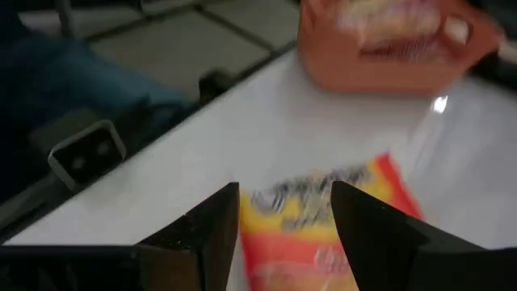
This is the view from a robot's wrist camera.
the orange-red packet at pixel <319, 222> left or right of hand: right
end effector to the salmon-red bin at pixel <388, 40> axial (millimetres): 190
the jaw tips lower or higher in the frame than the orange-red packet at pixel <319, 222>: higher
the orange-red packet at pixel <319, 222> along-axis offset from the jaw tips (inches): 1.6
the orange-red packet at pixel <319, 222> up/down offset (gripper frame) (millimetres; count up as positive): -46
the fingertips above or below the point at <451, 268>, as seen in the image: above
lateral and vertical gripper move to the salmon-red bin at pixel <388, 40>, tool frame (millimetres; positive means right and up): (120, 65)
